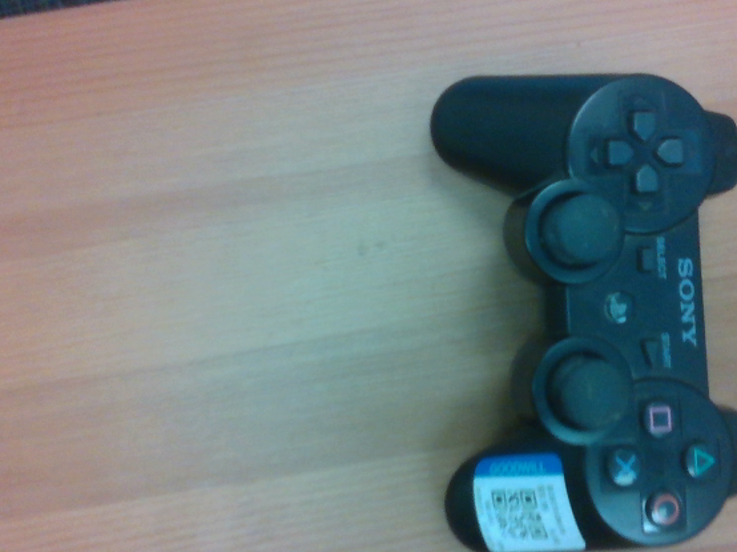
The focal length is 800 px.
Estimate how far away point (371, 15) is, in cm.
27.0
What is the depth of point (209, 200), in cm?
26.8
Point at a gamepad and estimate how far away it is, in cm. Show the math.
Location: (625, 458)
Opposite edges: (587, 76), (605, 547)
Size in the image = √((605 - 587)² + (547 - 76)²) = 471 px
Physical size ≈ 13.0 cm
Depth = focal length × physical size / size in the image = 800 × 13.0 / 471 = 22.1 cm
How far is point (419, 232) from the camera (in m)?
0.27
